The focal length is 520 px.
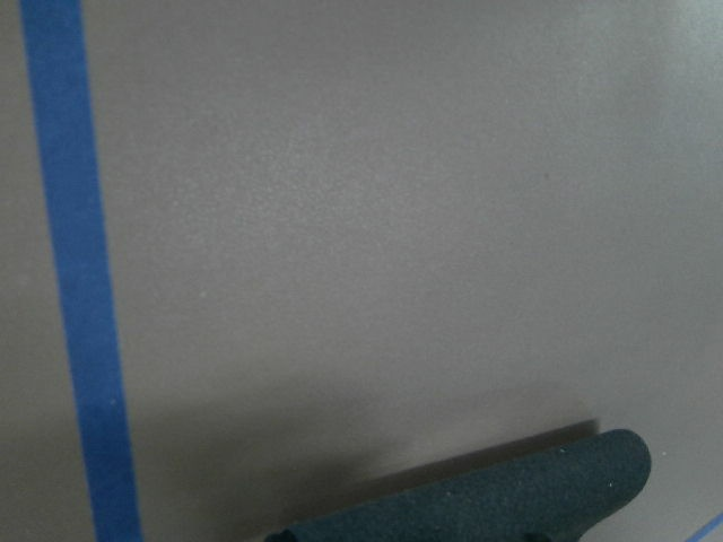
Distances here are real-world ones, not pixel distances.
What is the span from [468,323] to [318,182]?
0.078 m

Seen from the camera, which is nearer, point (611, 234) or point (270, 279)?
point (270, 279)

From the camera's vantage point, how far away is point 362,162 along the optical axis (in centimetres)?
14.3

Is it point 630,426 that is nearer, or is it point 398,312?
point 398,312

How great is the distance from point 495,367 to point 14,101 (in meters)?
0.166

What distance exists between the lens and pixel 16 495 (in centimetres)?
11.6

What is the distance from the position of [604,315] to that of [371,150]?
0.143 meters

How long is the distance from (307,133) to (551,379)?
0.149 metres

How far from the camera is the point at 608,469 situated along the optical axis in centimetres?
21.2

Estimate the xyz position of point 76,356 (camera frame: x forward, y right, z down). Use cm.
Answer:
(11.6, -6.4, 1.9)

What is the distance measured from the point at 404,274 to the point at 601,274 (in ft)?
0.342

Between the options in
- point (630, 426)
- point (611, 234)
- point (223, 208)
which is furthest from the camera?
point (630, 426)

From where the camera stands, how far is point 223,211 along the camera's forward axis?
125 mm

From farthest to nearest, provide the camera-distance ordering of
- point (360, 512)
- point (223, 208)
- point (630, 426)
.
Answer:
point (630, 426)
point (360, 512)
point (223, 208)

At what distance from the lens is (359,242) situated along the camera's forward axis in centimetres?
14.9

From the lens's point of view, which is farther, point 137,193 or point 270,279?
point 270,279

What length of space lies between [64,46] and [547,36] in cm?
14.0

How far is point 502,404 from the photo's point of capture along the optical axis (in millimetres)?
203

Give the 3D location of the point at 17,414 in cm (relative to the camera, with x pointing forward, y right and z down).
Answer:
(11.2, -7.4, 3.2)

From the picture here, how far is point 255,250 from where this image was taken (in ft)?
0.435

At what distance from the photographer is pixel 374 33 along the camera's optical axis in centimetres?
13.6

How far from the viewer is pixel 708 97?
23.0 centimetres

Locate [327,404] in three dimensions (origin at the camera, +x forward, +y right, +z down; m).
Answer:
(0.157, -0.010, 0.041)
